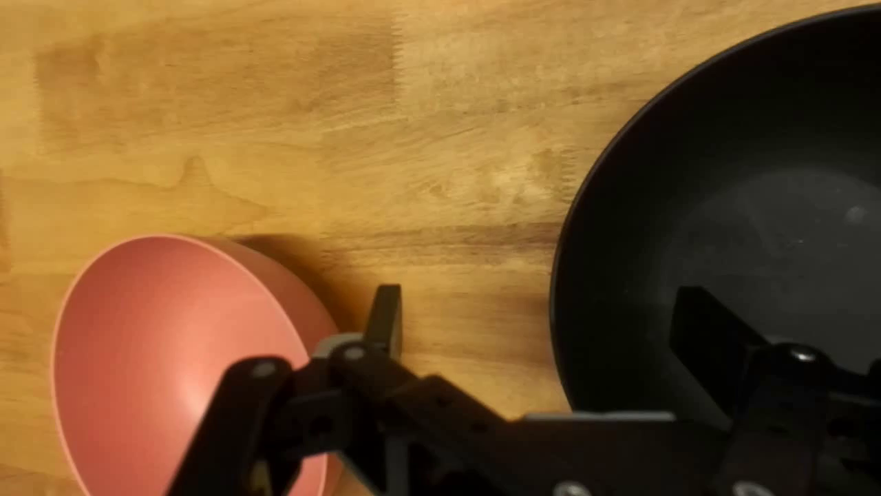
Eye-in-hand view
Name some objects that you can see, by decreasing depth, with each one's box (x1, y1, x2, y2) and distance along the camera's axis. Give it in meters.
pink bowl: [51, 235, 339, 496]; 0.296 m
black bowl: [551, 6, 881, 424]; 0.200 m

